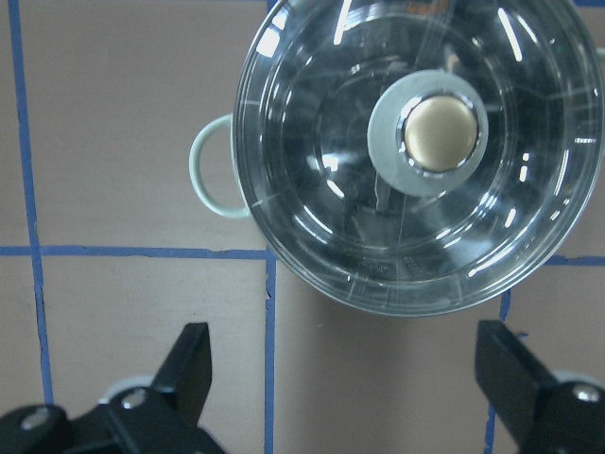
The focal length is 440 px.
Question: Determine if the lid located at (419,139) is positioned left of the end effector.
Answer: Nope

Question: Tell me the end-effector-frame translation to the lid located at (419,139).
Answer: Right 4.3 cm, up 6.7 cm, forward 8.7 cm

